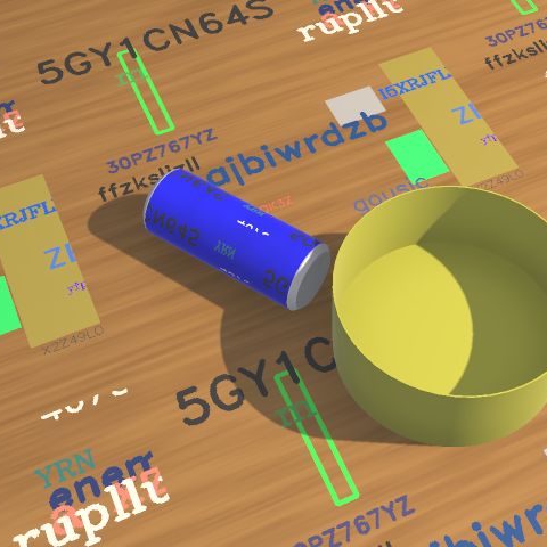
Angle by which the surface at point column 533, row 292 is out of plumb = 89 degrees
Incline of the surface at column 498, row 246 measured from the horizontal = 89 degrees
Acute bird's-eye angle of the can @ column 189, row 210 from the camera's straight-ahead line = 52 degrees
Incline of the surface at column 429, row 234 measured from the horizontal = 89 degrees
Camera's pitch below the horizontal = 56 degrees
